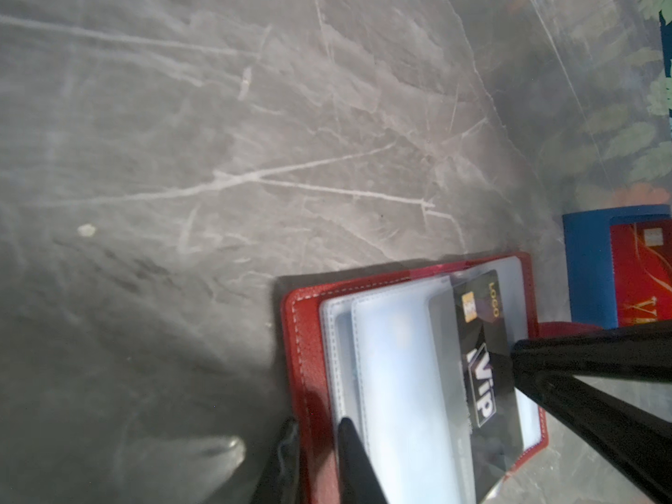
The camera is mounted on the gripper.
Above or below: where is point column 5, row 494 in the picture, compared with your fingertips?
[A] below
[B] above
A
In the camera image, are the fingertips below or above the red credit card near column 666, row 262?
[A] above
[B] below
B
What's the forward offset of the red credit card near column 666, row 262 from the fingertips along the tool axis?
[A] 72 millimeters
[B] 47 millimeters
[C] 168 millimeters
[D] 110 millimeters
D
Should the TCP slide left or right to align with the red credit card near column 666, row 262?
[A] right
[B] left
A
